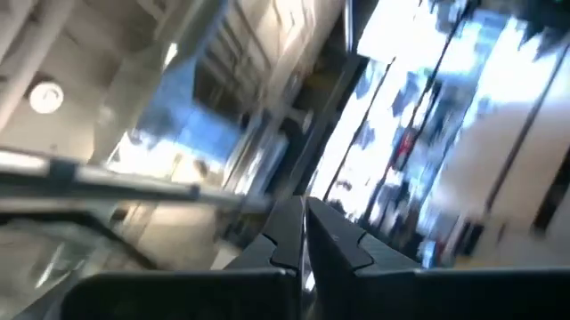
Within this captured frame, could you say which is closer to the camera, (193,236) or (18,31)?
(18,31)

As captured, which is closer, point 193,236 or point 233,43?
point 233,43

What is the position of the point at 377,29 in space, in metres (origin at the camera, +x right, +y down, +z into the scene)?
(1.212, -1.706, 3.746)

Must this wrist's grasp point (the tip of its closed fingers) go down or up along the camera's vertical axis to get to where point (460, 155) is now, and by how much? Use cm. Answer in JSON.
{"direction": "up", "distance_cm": 3.1}

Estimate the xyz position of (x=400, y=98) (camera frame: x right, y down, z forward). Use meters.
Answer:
(1.427, -0.772, 3.547)

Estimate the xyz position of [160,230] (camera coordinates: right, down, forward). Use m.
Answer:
(-1.240, 0.702, 2.924)

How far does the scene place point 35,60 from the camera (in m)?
1.785

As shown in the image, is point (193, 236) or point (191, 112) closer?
point (191, 112)

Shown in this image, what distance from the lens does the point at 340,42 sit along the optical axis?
3.845m

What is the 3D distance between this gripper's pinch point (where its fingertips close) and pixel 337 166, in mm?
3593

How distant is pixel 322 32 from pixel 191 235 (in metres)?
3.013

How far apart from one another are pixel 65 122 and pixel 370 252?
2.589 metres

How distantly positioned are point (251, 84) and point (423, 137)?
6.865ft

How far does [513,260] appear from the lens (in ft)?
1.653

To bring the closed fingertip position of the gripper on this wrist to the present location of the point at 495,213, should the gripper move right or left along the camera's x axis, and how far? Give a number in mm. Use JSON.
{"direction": "right", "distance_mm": 220}

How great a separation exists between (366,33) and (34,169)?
12.176 feet

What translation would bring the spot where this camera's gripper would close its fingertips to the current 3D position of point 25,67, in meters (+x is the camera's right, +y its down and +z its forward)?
(-1.589, -0.595, 1.651)

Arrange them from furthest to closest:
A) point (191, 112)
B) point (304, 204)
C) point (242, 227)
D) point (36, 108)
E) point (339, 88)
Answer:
point (339, 88) > point (242, 227) > point (191, 112) > point (36, 108) > point (304, 204)

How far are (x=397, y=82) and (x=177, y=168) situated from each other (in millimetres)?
2769

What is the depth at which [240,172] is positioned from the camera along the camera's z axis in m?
3.576

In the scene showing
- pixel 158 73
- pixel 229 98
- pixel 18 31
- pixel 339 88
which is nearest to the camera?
pixel 18 31

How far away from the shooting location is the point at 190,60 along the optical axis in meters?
2.644

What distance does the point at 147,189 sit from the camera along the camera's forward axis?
2349 millimetres

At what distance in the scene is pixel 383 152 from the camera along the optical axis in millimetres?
3505

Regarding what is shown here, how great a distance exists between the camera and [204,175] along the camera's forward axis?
125.82 inches

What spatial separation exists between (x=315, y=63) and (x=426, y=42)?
1379mm

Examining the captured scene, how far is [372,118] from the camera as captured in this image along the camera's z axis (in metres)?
3.605
